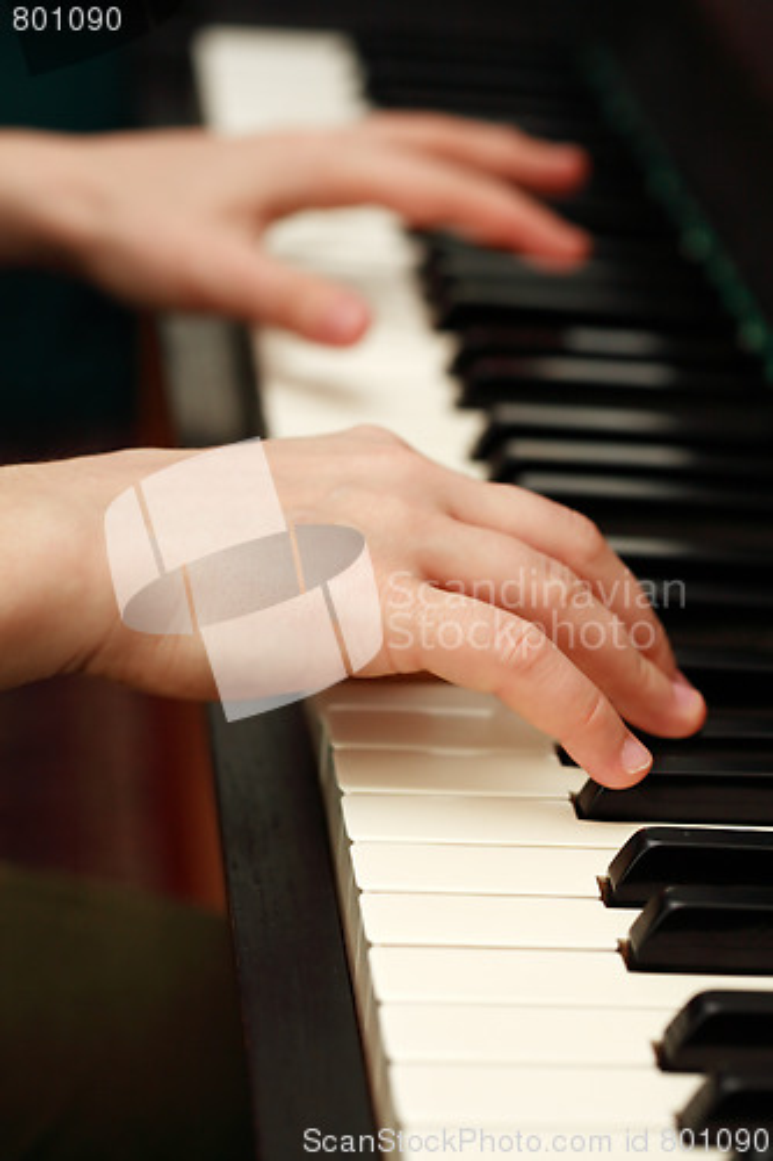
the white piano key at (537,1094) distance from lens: 34.4 centimetres
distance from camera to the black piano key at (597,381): 51.3 centimetres
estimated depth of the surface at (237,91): 64.2 centimetres
